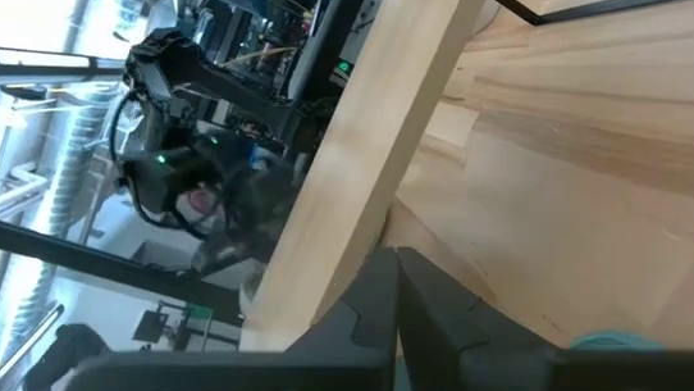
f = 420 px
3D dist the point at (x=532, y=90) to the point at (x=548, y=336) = 0.21 metres.
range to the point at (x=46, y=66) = 2.84 metres.
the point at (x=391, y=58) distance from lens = 0.25 metres.
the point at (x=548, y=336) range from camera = 0.25 metres.
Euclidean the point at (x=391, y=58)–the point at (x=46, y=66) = 3.38 metres.
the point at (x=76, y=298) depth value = 4.38 metres.
